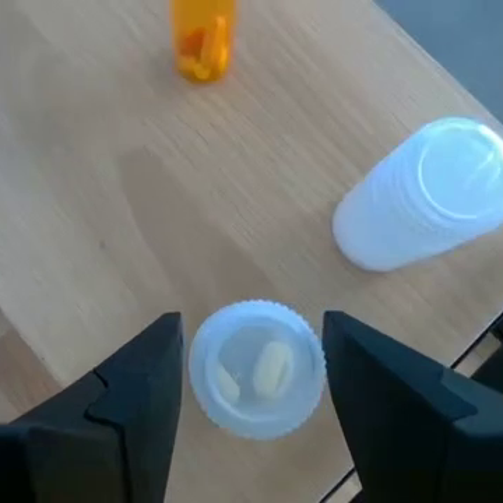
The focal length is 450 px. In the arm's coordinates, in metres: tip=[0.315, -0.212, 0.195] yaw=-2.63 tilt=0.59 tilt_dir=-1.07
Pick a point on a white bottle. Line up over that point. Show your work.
White bottle: at (436, 196)
Going straight down, the gripper lands at: (244, 339)
Error right in the picture ≈ 0.045 m
Error up in the picture ≈ 0.033 m
Picture right, in the arm's axes = (cos(yaw), sin(yaw)) = (cos(-2.63), sin(-2.63)) = (-0.872, -0.490)
Picture up, in the arm's axes = (-sin(yaw), cos(yaw)) = (0.490, -0.872)
Move = error right × picture right + error up × picture up = 0.045 × (-0.872, -0.490) + 0.033 × (0.490, -0.872) = (-0.023, -0.051) m
Goal = tip + move = (0.315, -0.212) + (-0.023, -0.051) = (0.292, -0.263) m
Length of the move = √((-0.023)² + (-0.051)²) = 0.056 m
Lined up already (within 0.02 m)? 0.056 ≥ 0.02, so no
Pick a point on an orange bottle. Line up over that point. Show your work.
Orange bottle: at (213, 39)
Going straight down, the gripper lands at: (244, 339)
Error right in the picture ≈ -0.013 m
Error up in the picture ≈ 0.106 m
Picture right, in the arm's axes = (cos(yaw), sin(yaw)) = (cos(-2.63), sin(-2.63)) = (-0.872, -0.490)
Picture up, in the arm's axes = (-sin(yaw), cos(yaw)) = (0.490, -0.872)
Move = error right × picture right + error up × picture up = -0.013 × (-0.872, -0.490) + 0.106 × (0.490, -0.872) = (0.063, -0.086) m
Goal = tip + move = (0.315, -0.212) + (0.063, -0.086) = (0.378, -0.298) m
Length of the move = √(0.063² + (-0.086)²) = 0.107 m
Lined up already (within 0.02 m)? 0.107 ≥ 0.02, so no
